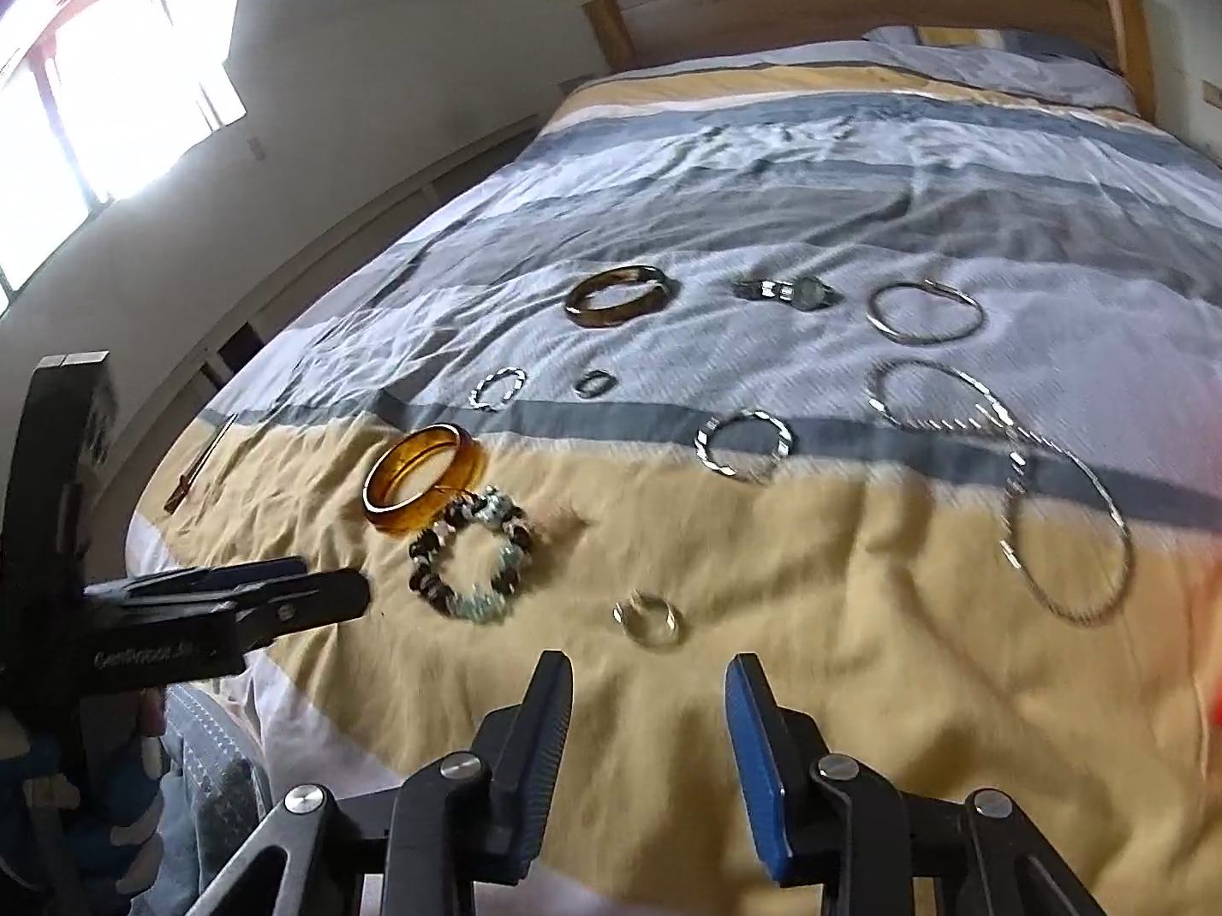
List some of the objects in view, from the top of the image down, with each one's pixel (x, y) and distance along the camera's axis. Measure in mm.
1. brown bangle: [656, 299]; 322 mm
2. silver chain necklace: [996, 423]; 185 mm
3. brown bangle: [389, 471]; 296 mm
4. beaded bracelet: [492, 508]; 227 mm
5. silver bangle: [631, 615]; 183 mm

